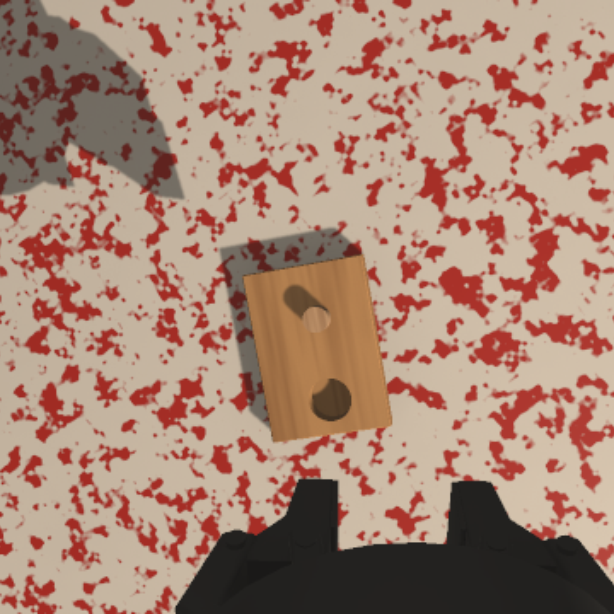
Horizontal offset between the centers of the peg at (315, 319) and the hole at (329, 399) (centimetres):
3 cm
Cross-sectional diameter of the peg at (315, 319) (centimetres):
1 cm
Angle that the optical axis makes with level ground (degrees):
78°
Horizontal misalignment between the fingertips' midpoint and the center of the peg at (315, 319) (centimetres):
5 cm
